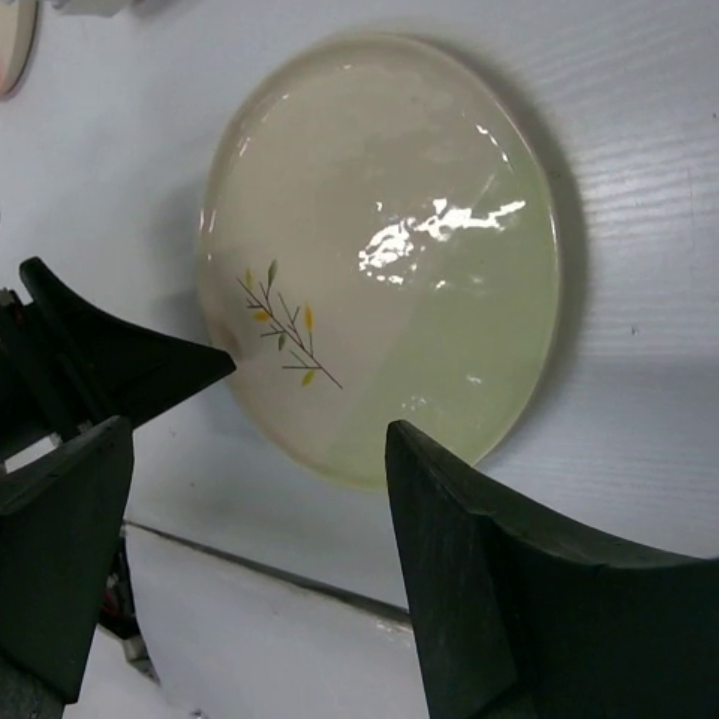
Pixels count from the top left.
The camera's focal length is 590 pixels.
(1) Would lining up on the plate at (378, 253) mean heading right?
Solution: yep
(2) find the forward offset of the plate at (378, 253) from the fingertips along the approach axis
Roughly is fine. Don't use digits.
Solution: five inches
